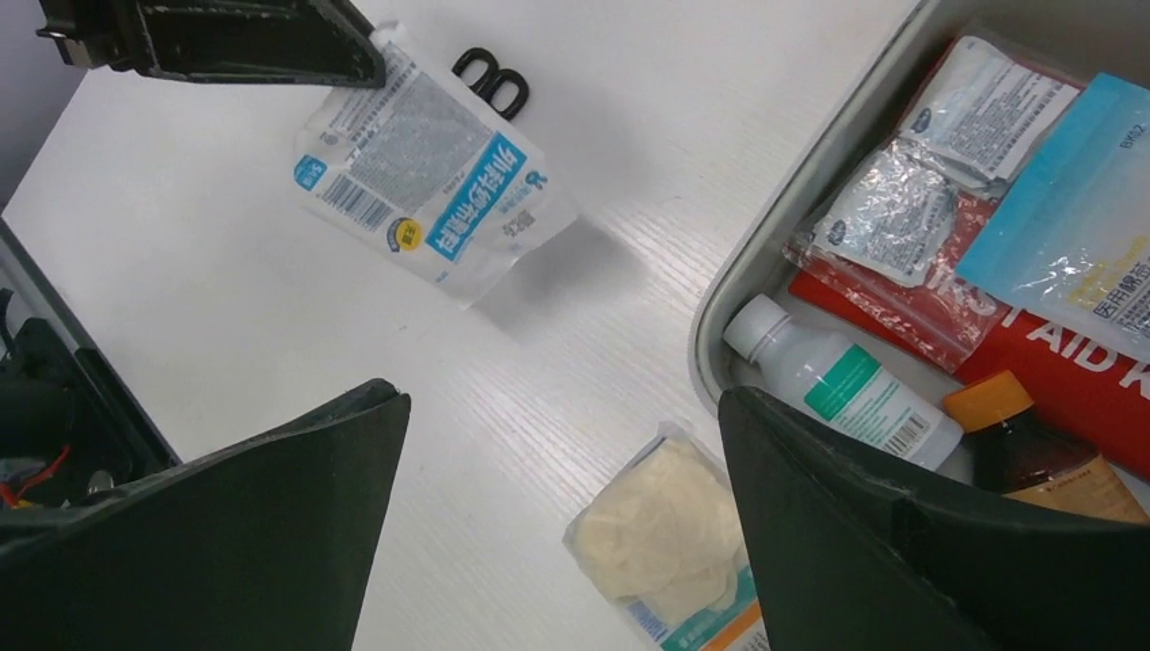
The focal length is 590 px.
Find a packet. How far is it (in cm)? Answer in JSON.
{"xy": [421, 172], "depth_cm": 25.2}
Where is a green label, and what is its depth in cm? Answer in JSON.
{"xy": [856, 366], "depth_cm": 24.3}
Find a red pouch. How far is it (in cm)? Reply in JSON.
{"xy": [1088, 385], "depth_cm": 23.1}
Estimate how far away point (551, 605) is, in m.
0.324
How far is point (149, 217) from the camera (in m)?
0.488
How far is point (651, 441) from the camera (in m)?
0.317
